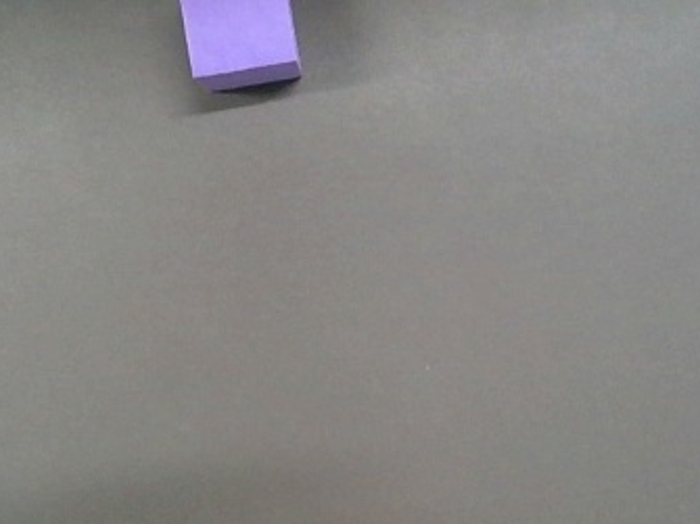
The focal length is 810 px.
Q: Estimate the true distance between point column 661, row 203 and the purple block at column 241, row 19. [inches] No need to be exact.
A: 12 inches
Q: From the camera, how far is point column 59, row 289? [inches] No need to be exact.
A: 21 inches
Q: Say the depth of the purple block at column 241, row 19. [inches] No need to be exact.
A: 19 inches
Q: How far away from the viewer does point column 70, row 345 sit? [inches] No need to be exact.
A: 21 inches
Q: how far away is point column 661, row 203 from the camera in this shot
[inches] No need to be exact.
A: 21 inches
